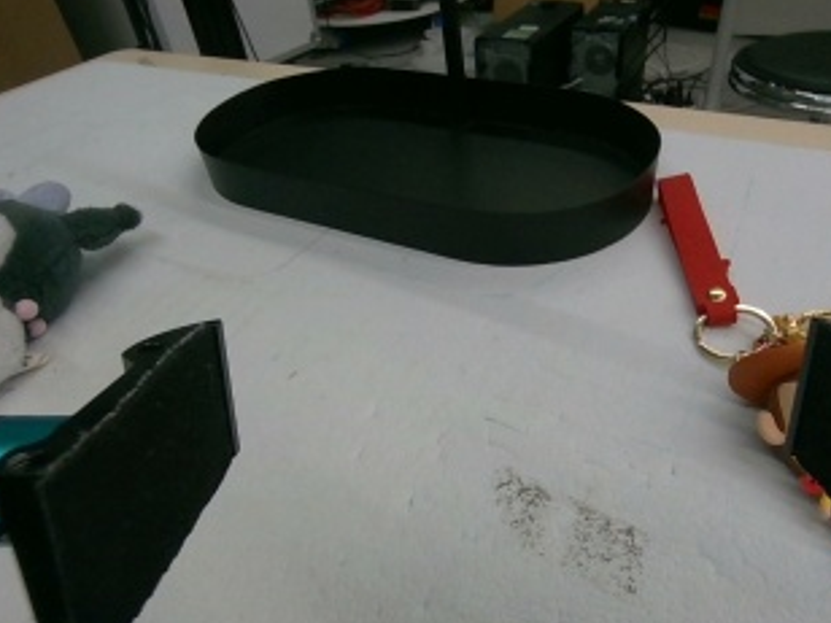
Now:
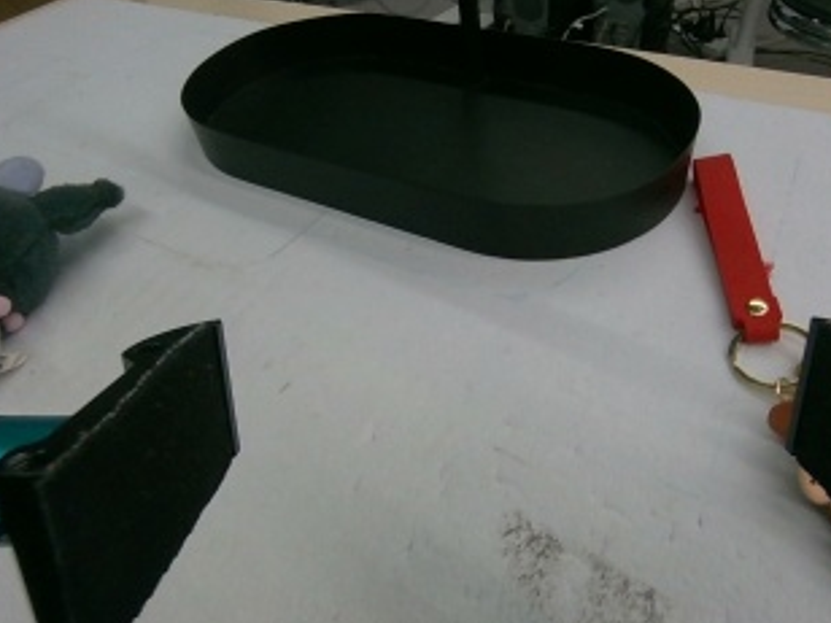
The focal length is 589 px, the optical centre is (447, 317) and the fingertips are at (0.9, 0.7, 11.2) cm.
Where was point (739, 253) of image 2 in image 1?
[699, 253]
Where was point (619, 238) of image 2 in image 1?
[593, 245]
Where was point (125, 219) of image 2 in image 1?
[140, 242]
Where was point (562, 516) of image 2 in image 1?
[549, 471]
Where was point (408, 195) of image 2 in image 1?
[403, 211]
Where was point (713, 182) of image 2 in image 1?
[676, 197]
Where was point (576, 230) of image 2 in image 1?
[554, 238]
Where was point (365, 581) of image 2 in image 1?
[370, 531]
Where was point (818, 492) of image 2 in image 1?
[775, 439]
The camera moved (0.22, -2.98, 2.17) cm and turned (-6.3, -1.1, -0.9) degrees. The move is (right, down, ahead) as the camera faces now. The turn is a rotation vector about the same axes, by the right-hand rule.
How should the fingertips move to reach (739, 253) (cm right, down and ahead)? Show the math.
In image 1: (699, 253)
Lens distortion: small
Corrected for the turn = (699, 253) rotated by (6.3, 1.1, 0.9) degrees = (719, 190)
Shift in y = 190 - 253 = -63 px
Pixels from centre = 190 - 317 = -127 px
Depth = (focal length × move down - pixels from centre × move ahead) / shift = (589 × (-2.98) - (-127) × 2.17) / (-63) = (-1755.22 - (-275.59)) / (-63) = -1479.63 / (-63) = 23.5 cm
Right of the camera = (x - centre x) × depth / focal length = (739 - 447) × 23.5 / 589 = 11.7 cm
Down from the camera = (y - centre y) × depth / focal length = (253 - 317) × 23.5 / 589 = -2.6 cm
Offset = (right, down, depth) - fingertips = (11.7, -2.6, 23.5) - (0.9, 0.7, 11.2) = (10.8, -3.3, 12.3) cm
Between the fingers? no
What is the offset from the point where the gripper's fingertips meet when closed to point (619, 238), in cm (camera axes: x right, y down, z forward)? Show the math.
In image 1: (593, 245)
Lens distortion: small
Corrected for the turn = (593, 245) rotated by (6.3, 1.1, 0.9) degrees = (610, 180)
Shift in y = 180 - 238 = -58 px
Pixels from centre = 180 - 317 = -137 px
Depth = (focal length × move down - pixels from centre × move ahead) / shift = (589 × (-2.98) - (-137) × 2.17) / (-58) = (-1755.22 - (-297.29)) / (-58) = -1457.93 / (-58) = 25.1 cm
Right of the camera = (x - centre x) × depth / focal length = (619 - 447) × 25.1 / 589 = 7.3 cm
Down from the camera = (y - centre y) × depth / focal length = (238 - 317) × 25.1 / 589 = -3.4 cm
Offset = (right, down, depth) - fingertips = (7.3, -3.4, 25.1) - (0.9, 0.7, 11.2) = (6.4, -4.1, 13.9) cm
Between the fingers? no
